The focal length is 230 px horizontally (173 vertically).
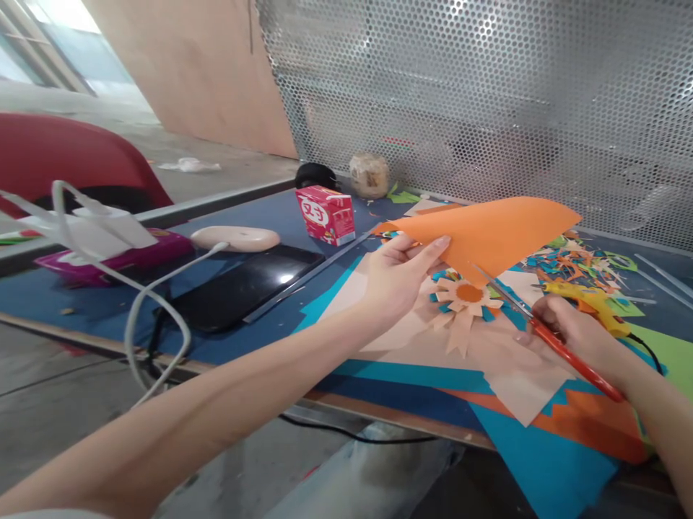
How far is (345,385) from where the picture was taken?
0.238 m

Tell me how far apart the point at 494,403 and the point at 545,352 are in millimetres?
93

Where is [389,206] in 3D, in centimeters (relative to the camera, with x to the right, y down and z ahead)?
(9.5, -16.9, 56.3)

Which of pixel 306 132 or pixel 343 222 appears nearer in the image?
pixel 343 222

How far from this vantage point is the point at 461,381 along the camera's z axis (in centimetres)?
20.8

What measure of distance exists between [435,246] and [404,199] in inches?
17.16

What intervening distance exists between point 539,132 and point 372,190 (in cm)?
123.3

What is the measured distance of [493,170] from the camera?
869 millimetres

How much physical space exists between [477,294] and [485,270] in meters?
0.114

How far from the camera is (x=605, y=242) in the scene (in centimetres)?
37.3

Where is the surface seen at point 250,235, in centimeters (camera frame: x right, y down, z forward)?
(-12.6, -4.6, 42.8)

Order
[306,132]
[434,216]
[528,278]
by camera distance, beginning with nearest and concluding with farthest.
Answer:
1. [434,216]
2. [528,278]
3. [306,132]

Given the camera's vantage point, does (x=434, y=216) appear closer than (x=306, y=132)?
Yes

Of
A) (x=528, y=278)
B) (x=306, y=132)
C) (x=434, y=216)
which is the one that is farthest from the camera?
(x=306, y=132)

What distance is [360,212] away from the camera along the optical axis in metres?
0.537

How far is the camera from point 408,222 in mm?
221

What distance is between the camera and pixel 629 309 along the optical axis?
22.2 centimetres

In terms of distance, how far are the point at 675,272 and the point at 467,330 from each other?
0.579 meters

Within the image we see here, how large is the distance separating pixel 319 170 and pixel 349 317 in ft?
1.574

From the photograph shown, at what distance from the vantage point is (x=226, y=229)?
1.456 ft

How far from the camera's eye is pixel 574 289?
0.819ft

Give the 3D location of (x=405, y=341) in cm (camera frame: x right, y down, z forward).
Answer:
(6.1, 12.1, 25.5)
